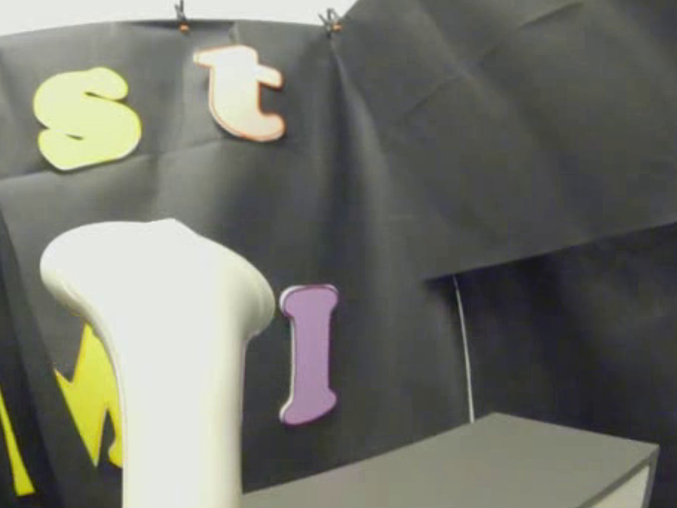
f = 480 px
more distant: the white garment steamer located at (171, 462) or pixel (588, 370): pixel (588, 370)
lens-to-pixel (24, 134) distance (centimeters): 70.6
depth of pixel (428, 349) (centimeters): 101.1
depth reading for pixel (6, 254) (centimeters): 33.5
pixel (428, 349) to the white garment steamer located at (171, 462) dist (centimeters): 95.3
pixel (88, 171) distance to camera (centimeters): 74.7
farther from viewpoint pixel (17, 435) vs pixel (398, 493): pixel (398, 493)
